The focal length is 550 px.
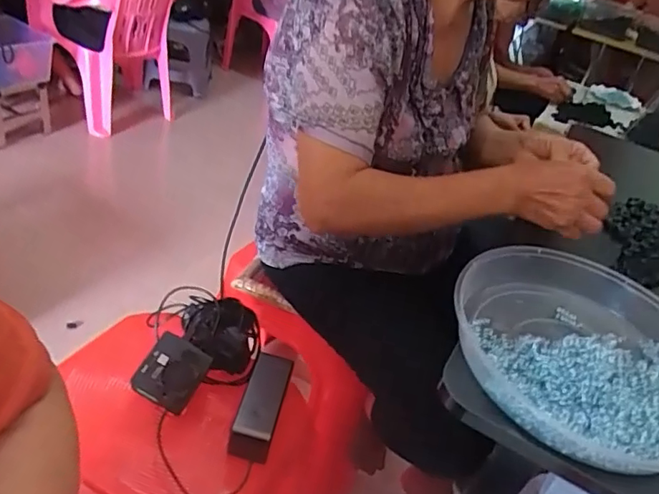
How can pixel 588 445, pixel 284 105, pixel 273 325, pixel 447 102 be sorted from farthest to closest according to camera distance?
1. pixel 273 325
2. pixel 447 102
3. pixel 284 105
4. pixel 588 445

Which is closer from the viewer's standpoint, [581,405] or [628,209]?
[581,405]

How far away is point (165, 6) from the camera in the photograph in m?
2.524

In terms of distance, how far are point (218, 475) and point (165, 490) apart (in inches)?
2.36

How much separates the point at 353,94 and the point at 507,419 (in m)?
0.378

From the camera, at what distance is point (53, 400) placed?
15.05 inches

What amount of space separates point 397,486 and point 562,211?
2.697 ft

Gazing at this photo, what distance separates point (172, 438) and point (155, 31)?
7.790 ft

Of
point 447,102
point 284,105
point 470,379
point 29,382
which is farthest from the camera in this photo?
point 447,102

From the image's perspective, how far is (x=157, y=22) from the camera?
255.6 centimetres

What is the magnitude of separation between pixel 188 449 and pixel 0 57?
208.5 cm

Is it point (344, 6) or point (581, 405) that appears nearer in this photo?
point (581, 405)

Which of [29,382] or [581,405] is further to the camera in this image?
[581,405]

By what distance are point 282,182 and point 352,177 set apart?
0.234 meters

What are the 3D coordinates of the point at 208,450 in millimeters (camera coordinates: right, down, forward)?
(-146, 246, 663)

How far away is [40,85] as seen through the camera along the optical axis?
2.525 metres

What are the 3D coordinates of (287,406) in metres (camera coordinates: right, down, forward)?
(-0.056, 0.213, 0.733)

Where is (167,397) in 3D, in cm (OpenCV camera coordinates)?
(-19.8, 18.5, 67.3)

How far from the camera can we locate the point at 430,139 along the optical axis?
0.781 meters

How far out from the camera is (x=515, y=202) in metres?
0.624

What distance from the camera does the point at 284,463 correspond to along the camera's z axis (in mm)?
682

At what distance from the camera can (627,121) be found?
7.519ft

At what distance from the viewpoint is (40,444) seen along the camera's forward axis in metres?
0.341
